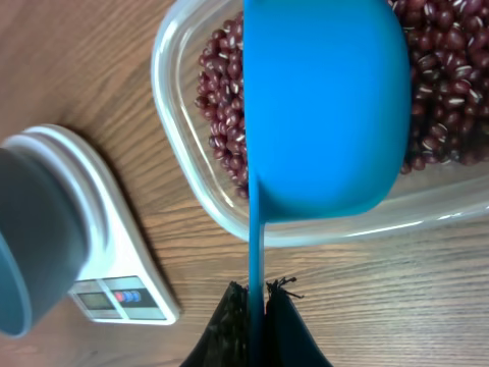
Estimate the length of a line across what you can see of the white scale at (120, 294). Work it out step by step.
Actual size: about 21.5 cm
Edge pixels: (37, 126), (135, 323)
Apparent size = sqrt((135 - 37)^2 + (323 - 126)^2) = 220 px
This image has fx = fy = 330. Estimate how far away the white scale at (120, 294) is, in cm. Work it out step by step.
Depth = focal length * actual size / apparent size = 330 * 21.5 / 220 = 32.2 cm
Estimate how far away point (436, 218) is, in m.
0.112
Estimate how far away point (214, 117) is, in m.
0.161
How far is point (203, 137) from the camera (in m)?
0.162
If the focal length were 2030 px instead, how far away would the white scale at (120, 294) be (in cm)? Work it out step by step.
Depth = focal length * actual size / apparent size = 2030 * 21.5 / 220 = 198.4 cm
